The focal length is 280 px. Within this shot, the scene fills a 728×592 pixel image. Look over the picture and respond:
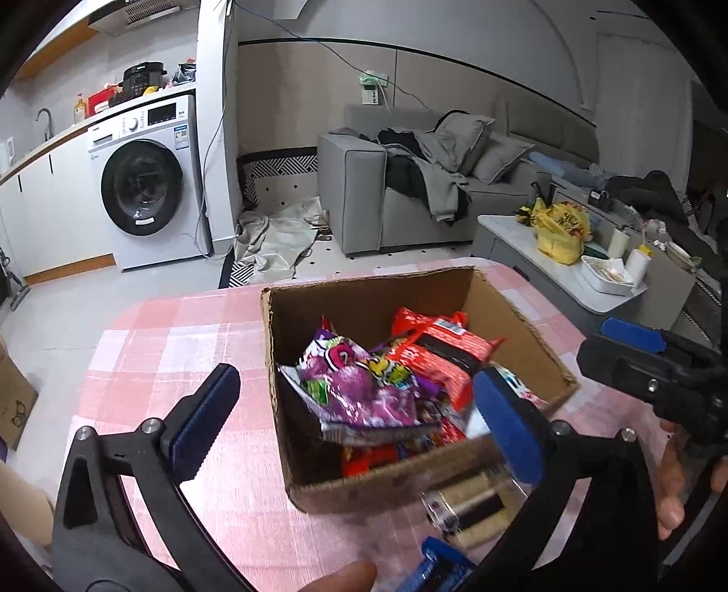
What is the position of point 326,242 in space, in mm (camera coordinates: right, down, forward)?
(-186, -281, 1792)

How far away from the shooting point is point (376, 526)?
0.191 meters

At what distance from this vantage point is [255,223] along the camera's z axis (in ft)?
6.259

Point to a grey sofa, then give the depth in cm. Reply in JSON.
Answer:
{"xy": [364, 196], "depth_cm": 133.3}

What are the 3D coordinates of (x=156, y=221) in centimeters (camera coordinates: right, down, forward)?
(-115.9, -38.2, 131.3)

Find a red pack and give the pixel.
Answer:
(437,351)

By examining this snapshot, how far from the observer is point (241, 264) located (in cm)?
157.4

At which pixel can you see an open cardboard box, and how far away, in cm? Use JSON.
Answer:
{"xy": [319, 490], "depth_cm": 12.9}

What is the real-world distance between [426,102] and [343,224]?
4.990 ft

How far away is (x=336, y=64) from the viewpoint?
1.611m

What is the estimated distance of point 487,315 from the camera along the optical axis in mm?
295

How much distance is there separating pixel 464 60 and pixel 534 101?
1083 millimetres

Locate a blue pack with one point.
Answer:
(439, 569)

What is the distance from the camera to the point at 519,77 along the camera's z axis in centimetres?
195.7

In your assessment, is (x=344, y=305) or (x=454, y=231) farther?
(x=454, y=231)

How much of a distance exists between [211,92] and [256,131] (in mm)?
684

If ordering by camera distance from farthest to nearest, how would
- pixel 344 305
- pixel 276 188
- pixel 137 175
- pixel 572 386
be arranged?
pixel 276 188, pixel 137 175, pixel 344 305, pixel 572 386

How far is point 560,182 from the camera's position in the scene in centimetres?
190.3

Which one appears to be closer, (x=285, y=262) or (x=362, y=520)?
(x=362, y=520)

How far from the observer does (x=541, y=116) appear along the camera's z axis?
2274 millimetres

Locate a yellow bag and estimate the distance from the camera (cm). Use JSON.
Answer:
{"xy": [560, 232], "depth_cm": 92.4}

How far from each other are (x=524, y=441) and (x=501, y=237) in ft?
4.154

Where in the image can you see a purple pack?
(364, 392)
